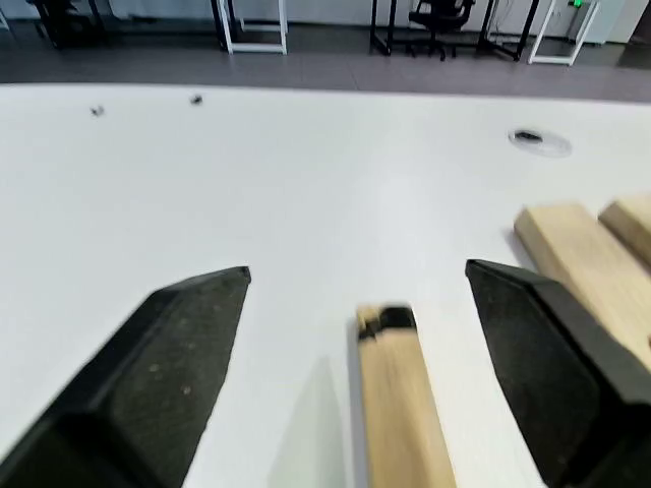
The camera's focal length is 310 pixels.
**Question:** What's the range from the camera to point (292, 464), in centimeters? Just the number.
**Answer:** 11.9

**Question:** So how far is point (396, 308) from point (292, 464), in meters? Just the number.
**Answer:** 0.079

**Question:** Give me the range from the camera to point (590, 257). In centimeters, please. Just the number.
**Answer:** 18.0

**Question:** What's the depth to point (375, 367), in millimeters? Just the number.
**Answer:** 132

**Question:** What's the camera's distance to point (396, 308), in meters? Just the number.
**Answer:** 0.151

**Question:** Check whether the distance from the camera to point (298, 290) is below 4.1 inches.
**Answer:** no

